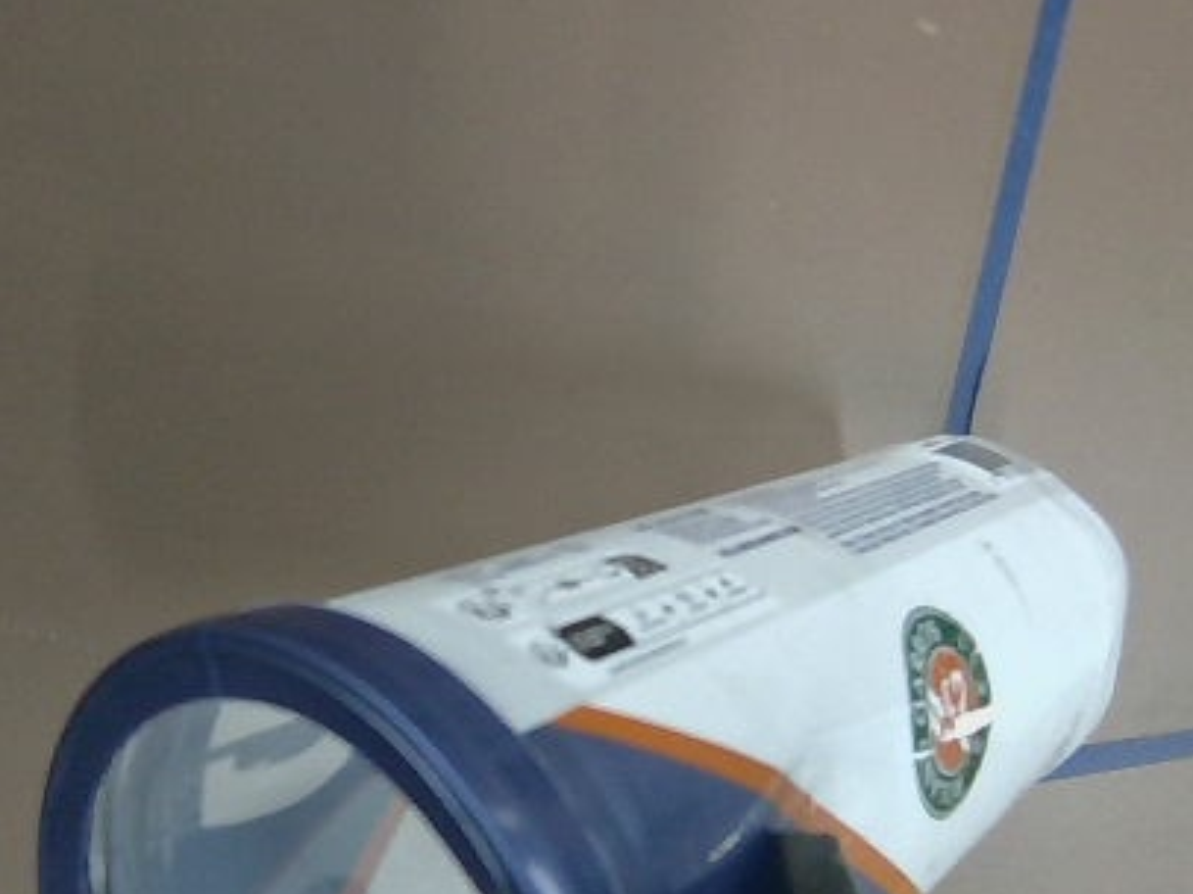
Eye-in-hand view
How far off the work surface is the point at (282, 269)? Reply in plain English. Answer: Measured up from the work surface, the point at (282, 269) is at 0.0 cm.
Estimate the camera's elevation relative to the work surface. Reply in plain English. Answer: The camera is 21.5 cm above the work surface.
